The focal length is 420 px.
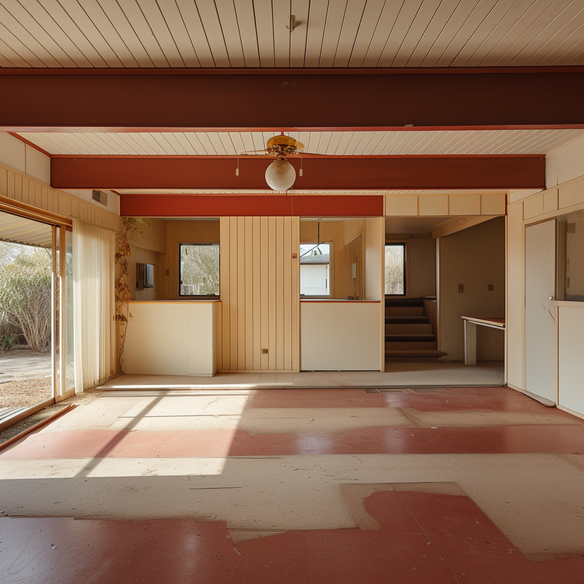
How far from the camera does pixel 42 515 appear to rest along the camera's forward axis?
8.46 feet

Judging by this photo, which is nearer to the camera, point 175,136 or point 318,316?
point 175,136

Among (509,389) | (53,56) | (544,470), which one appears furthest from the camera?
(509,389)

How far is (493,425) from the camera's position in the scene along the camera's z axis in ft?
14.1

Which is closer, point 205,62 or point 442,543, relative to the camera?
point 442,543

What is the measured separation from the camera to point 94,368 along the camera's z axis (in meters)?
5.78

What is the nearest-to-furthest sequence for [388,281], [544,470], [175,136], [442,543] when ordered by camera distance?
1. [442,543]
2. [544,470]
3. [175,136]
4. [388,281]

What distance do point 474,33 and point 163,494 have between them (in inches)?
138

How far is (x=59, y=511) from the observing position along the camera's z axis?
8.60 ft

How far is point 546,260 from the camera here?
5.04m

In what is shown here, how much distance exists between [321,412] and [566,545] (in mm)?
2733

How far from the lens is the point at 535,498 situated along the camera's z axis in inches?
110

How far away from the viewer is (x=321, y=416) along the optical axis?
4.61m

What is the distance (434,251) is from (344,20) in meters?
7.80

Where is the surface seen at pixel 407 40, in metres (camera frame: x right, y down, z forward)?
(0.69, -1.51, 2.52)

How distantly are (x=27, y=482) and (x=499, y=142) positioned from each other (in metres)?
5.22

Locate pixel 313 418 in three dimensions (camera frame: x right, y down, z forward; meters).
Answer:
(0.23, 1.36, 4.52)

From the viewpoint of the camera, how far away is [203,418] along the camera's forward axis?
4.50m

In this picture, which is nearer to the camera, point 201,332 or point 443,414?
point 443,414

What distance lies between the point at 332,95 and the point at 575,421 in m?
4.13

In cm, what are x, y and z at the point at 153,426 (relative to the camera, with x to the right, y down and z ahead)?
(-140, 136, 427)

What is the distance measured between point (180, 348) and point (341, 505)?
437 centimetres

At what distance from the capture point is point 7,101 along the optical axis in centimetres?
284
